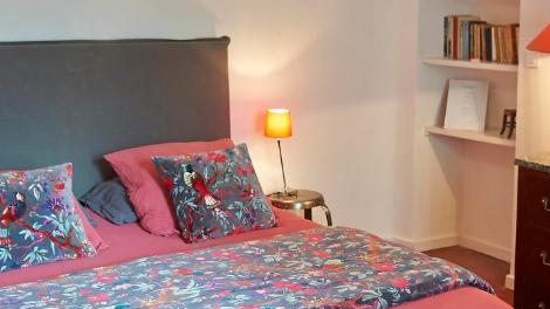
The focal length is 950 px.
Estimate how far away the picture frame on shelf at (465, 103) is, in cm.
555.1
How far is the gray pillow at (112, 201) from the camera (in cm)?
437.1
